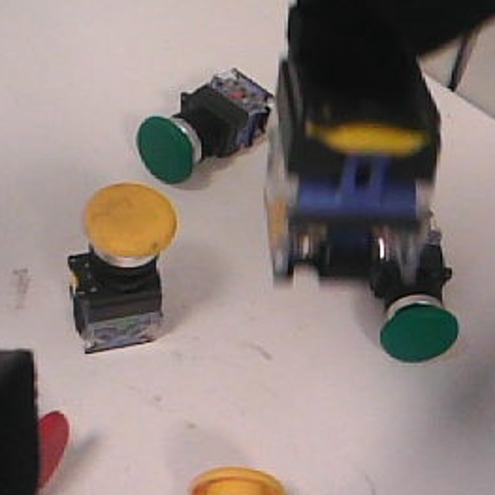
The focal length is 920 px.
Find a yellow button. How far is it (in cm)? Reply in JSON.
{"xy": [128, 217], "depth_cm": 37.9}
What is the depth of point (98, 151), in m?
0.510
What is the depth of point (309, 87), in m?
0.183
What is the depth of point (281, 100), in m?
0.194
